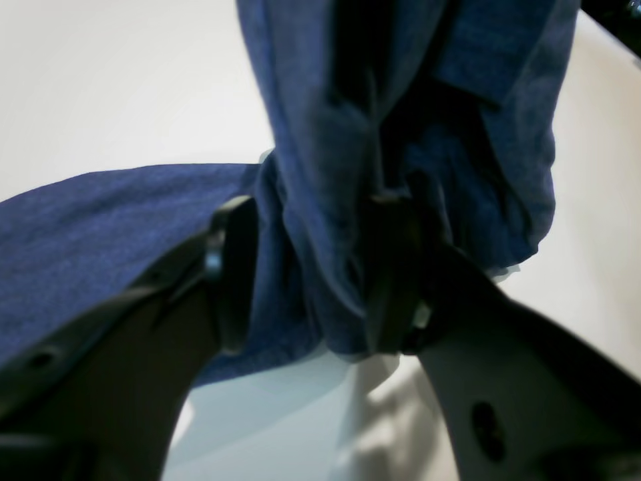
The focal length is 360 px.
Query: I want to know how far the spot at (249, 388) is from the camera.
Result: Looks like 19.8 cm.
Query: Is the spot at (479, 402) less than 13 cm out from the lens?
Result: Yes.
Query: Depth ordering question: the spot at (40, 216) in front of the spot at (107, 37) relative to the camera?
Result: Yes.
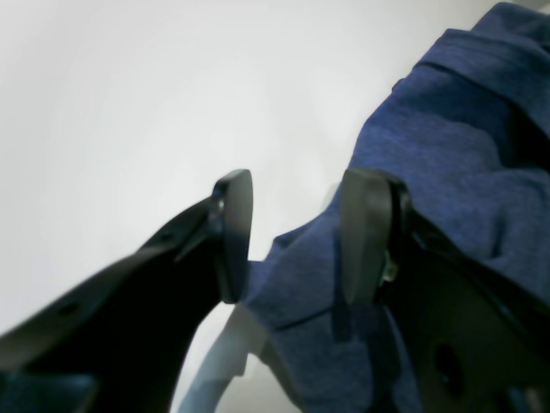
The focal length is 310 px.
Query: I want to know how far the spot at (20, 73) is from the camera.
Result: Looks like 20.3 cm.
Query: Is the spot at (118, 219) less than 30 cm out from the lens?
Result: Yes.
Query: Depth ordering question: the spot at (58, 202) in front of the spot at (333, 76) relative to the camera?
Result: Yes.
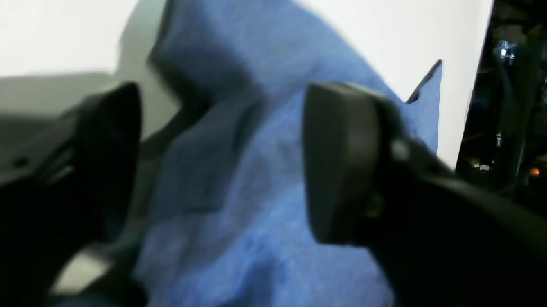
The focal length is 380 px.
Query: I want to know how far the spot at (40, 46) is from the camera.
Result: Looks like 11.6 cm.
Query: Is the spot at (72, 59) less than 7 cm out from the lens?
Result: No.
